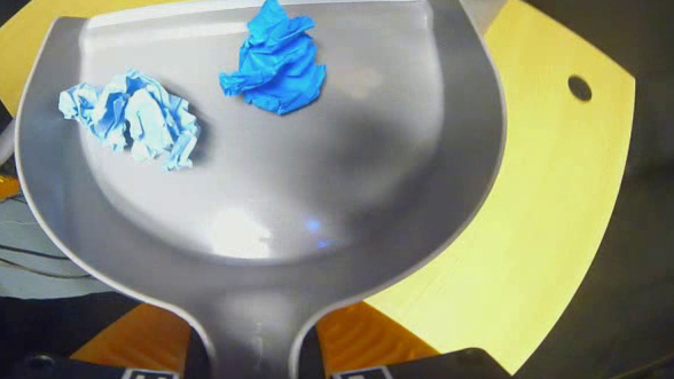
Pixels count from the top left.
> Is the deep blue crumpled paper at (276, 58) more than 400 mm from where the picture was taken?
No.
> Find the distance between the surface at (93, 128) and the dustpan at (261, 158). Give it in millimeters.
Approx. 82 mm.
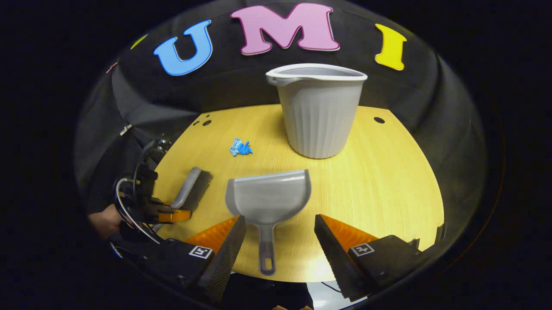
> Is the crumpled blue trash at (239, 147) more than 1000 mm from where the picture was taken?
No.
> Find the distance between the gray ribbed garbage bin at (318, 114) and the crumpled blue trash at (239, 147). Give it in millimeters.
Approx. 296 mm.
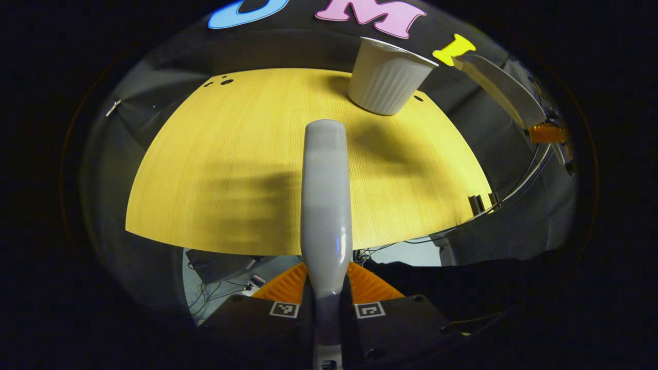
> Is the broom at (326, 206) more than 200 mm from where the picture was taken?
No.
> Find the distance between the surface at (443, 240) and the broom at (326, 206). Give it in millimeters.
Approx. 1514 mm.
